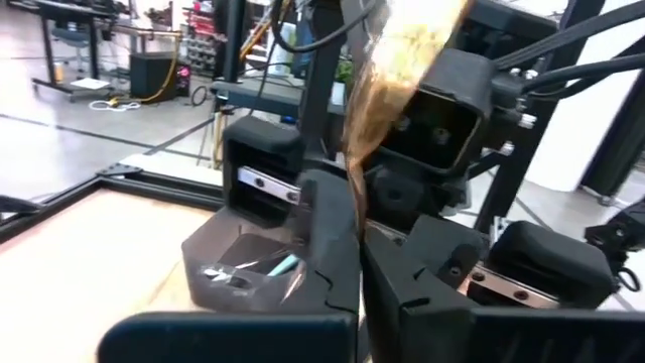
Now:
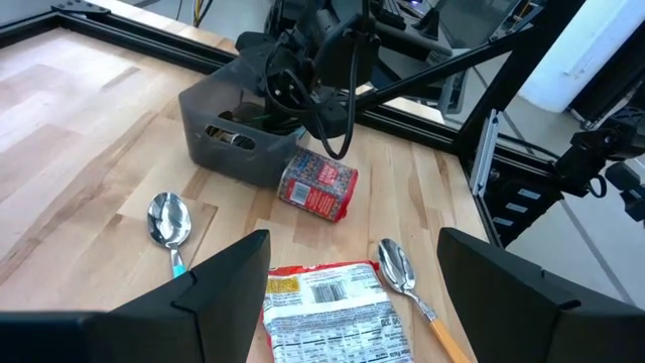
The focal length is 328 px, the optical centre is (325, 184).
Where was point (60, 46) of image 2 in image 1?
[100, 206]
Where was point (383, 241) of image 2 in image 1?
out of view
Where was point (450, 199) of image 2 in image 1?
hidden
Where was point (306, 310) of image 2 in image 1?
out of view
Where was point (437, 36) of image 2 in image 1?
hidden
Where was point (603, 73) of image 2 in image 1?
[602, 150]
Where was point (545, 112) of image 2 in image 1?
[558, 192]
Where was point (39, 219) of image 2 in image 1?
out of view
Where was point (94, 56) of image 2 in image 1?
[127, 211]
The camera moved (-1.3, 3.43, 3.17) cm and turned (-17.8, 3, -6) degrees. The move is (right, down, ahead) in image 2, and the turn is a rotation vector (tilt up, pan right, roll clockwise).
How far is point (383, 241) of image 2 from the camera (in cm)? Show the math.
Match in image 1: out of view, so can't triangulate
Depth by eye ~ 37.5 cm
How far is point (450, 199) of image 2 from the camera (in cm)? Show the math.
Match in image 1: hidden, so can't triangulate
Depth by eye ~ 51.3 cm
